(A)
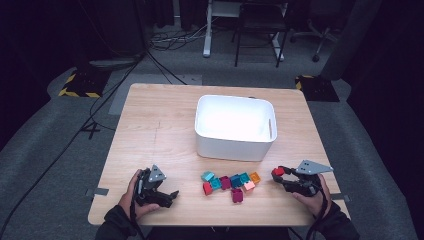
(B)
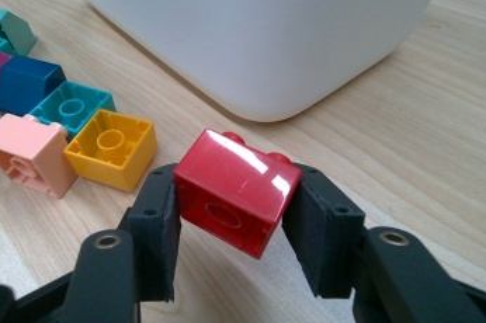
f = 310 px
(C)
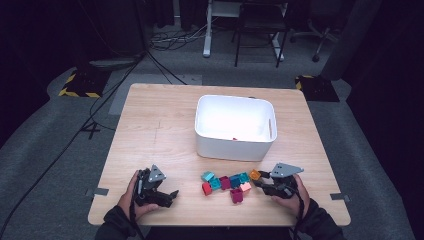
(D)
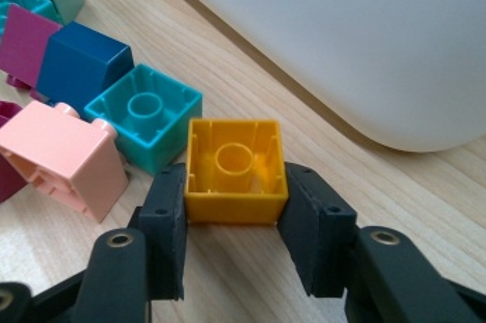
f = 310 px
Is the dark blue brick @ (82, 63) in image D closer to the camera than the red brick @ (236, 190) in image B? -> no
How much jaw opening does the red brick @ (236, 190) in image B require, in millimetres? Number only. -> 31
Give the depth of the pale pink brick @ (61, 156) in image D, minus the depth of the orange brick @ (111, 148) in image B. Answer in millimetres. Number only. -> -52
